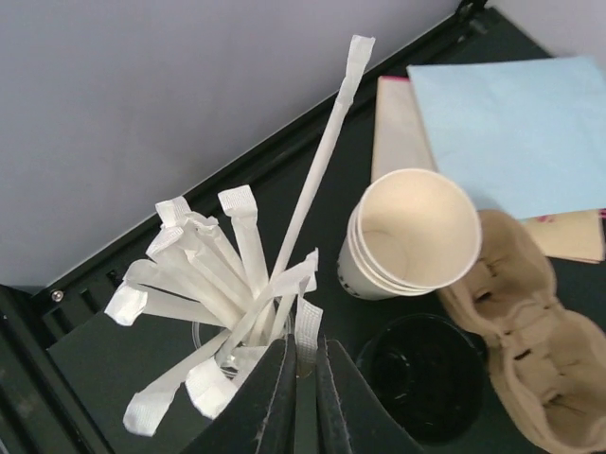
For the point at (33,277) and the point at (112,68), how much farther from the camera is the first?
4.5 inches, approximately.
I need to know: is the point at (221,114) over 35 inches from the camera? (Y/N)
N.
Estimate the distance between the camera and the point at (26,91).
The point at (26,91) sits about 8.6 inches away.
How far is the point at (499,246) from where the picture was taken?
About 14.3 inches from the camera.
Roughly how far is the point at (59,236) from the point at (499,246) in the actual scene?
Around 16.6 inches, point to point.
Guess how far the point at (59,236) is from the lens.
About 13.5 inches.
